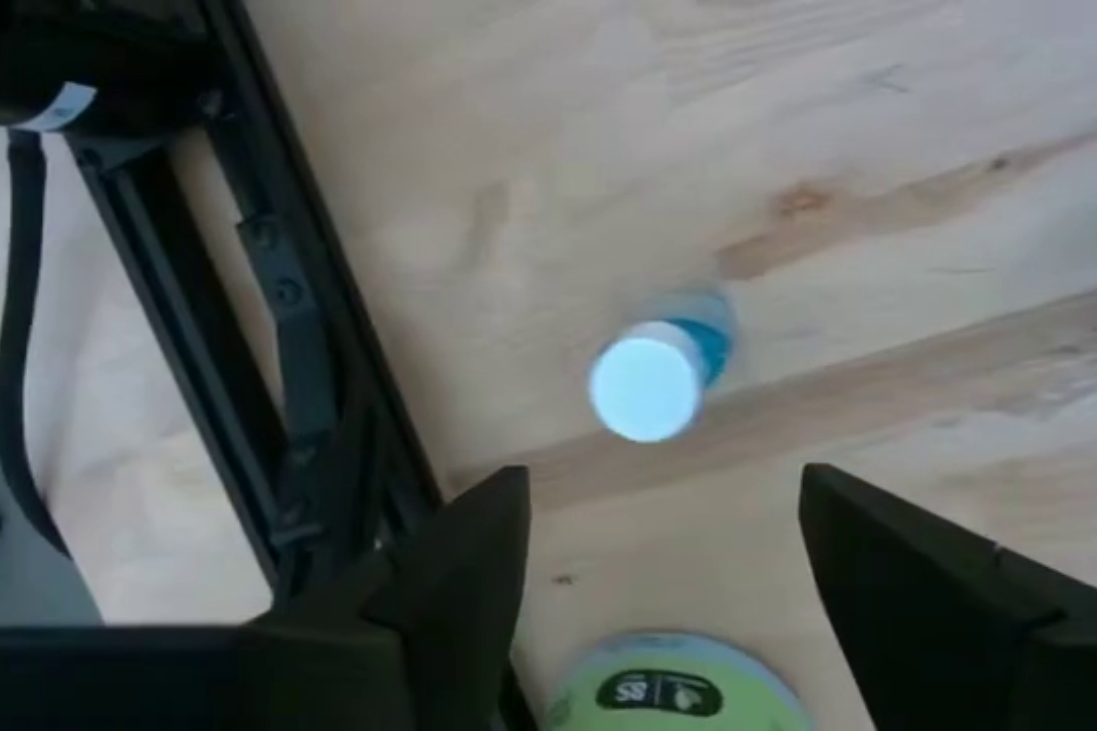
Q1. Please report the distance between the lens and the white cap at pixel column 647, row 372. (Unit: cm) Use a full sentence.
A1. The white cap at pixel column 647, row 372 sits 14.1 cm from the camera.

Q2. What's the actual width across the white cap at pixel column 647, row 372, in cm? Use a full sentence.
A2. Edge to edge, the white cap at pixel column 647, row 372 spans 2.7 cm.

